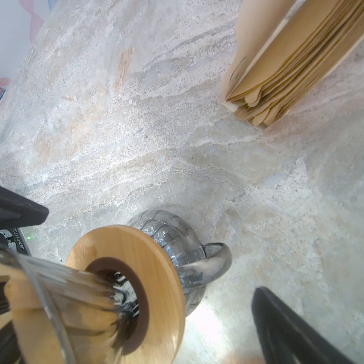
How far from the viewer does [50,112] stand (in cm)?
31.7

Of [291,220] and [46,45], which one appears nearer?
[291,220]

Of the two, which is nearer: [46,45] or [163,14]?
[163,14]

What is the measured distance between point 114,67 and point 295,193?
26.8 cm

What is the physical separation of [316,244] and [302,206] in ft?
0.106

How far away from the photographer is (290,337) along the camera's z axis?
0.073m

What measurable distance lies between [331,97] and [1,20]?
53.2 cm

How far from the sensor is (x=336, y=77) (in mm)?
200

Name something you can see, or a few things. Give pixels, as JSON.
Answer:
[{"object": "clear glass cone dripper", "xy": [70, 284]}]

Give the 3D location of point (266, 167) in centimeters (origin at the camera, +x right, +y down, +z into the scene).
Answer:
(8.2, -1.3, 21.3)

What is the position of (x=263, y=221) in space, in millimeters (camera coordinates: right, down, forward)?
(78, 37, 212)

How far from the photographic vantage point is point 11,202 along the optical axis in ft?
0.345

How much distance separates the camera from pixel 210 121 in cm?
23.3

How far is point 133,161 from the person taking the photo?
26.2cm

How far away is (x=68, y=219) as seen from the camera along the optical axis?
294 millimetres

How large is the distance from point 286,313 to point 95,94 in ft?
1.029

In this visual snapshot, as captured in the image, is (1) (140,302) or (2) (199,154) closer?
(1) (140,302)

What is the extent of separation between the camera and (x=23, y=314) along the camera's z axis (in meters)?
0.064
